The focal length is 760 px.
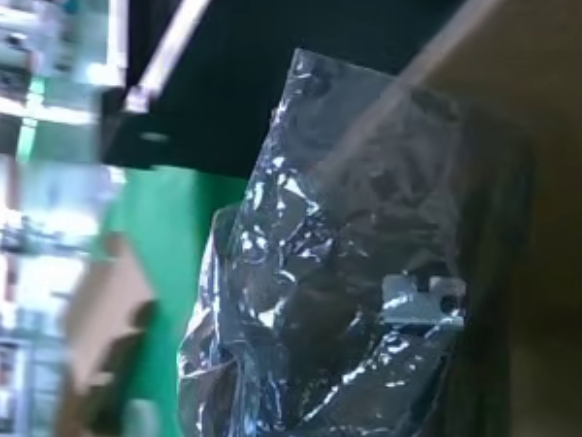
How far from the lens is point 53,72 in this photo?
23.175 ft

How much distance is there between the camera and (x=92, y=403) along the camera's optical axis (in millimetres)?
1014

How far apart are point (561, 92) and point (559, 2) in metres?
0.031

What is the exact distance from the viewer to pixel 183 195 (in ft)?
3.082

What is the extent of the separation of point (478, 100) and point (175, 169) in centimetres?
80.8

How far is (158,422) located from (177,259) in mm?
199

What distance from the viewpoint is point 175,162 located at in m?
0.519

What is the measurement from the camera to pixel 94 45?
5.754 metres

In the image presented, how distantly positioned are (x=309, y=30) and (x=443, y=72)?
0.806 ft

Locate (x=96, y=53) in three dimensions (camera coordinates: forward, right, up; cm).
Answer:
(571.9, -148.4, 125.8)

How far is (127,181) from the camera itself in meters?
1.205

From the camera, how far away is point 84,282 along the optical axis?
124.7cm

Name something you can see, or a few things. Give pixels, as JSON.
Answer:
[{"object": "bag", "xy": [369, 352]}]

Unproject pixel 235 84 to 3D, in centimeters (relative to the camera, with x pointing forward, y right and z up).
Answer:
(45.2, -3.3, 7.9)

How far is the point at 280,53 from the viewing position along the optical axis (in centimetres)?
43.2
